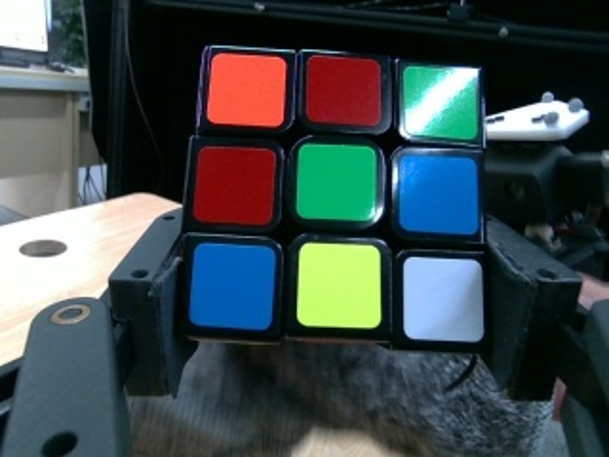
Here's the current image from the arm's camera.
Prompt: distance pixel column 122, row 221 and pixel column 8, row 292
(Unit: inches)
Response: 8.4 in

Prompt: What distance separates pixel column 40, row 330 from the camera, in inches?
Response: 2.6 in

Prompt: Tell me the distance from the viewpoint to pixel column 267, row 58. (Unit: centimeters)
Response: 8.8 cm

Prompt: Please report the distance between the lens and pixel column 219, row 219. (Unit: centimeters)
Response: 8.5 cm

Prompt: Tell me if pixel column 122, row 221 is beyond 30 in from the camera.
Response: no

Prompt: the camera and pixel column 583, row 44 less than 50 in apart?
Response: yes

